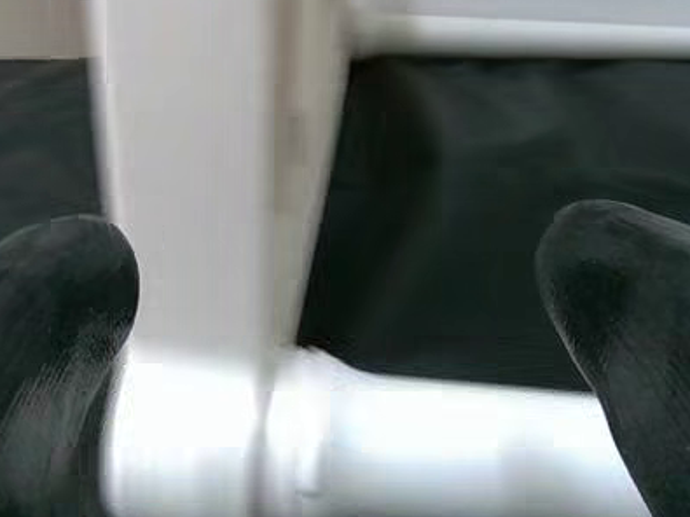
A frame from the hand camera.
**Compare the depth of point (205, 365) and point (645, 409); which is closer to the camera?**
point (645, 409)

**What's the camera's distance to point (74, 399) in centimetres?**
7.8 cm

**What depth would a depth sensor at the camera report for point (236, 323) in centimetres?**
15.1 cm

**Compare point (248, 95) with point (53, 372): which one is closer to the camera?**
point (53, 372)

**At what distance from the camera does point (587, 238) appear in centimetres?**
9.3 cm

